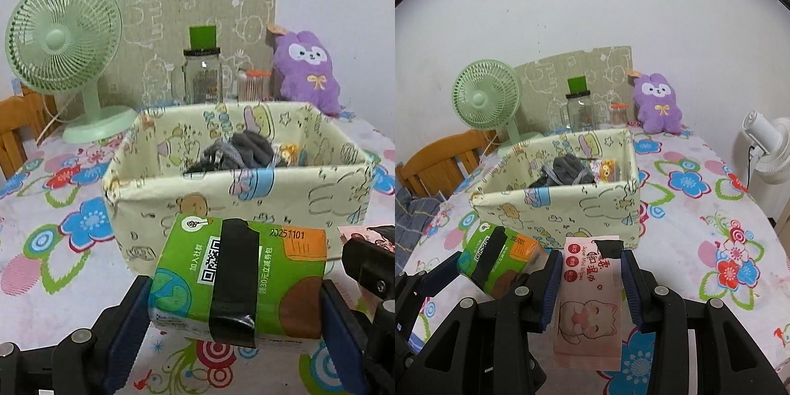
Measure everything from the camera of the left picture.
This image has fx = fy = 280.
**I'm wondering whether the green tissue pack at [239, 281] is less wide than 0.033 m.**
no

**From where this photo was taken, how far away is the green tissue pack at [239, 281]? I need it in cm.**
It's about 11.1 cm away.

